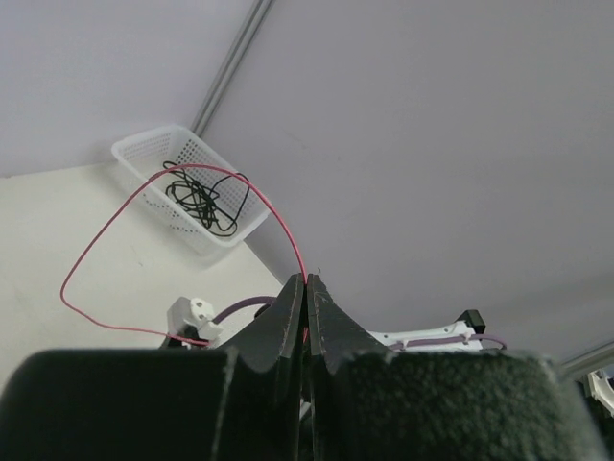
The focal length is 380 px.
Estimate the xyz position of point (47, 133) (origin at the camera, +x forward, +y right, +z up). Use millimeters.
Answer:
(732, -515, 202)

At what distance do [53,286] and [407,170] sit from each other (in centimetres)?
73.0

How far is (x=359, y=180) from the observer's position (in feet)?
2.924

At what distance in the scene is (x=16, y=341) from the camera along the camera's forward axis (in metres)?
0.580

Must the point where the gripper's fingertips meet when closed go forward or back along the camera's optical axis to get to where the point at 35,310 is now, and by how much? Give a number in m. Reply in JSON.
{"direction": "forward", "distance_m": 0.473}

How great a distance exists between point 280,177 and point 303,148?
0.350 ft

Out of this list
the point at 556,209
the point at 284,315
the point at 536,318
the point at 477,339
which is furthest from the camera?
the point at 536,318

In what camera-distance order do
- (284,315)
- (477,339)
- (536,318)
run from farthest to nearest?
(536,318) > (477,339) > (284,315)

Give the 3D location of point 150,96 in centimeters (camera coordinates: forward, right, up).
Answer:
(85.2, -36.3, 31.9)

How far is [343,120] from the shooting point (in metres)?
0.865

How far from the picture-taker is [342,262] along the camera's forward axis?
0.982 meters

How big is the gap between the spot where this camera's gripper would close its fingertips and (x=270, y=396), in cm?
10.1

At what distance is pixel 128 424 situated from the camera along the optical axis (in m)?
0.030

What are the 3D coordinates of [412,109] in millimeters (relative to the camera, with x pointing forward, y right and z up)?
(784, 215, 266)

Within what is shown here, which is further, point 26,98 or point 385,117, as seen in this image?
point 385,117

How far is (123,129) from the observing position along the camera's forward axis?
87.5 cm

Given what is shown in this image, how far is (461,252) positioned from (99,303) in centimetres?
74.0

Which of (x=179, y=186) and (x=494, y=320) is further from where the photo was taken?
(x=179, y=186)

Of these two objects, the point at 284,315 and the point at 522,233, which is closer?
the point at 284,315

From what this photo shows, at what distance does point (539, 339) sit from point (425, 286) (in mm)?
257

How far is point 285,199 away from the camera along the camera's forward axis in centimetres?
101.2

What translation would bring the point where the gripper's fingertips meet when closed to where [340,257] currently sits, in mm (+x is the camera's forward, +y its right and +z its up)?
(832, 82, -38)

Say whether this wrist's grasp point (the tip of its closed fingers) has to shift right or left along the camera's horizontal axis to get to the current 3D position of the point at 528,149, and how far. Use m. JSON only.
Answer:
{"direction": "right", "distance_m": 0.415}

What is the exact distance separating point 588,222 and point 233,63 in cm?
85.8

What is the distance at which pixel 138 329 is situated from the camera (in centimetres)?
70.1

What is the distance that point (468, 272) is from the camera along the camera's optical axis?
0.829 m

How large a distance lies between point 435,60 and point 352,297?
1.929 feet
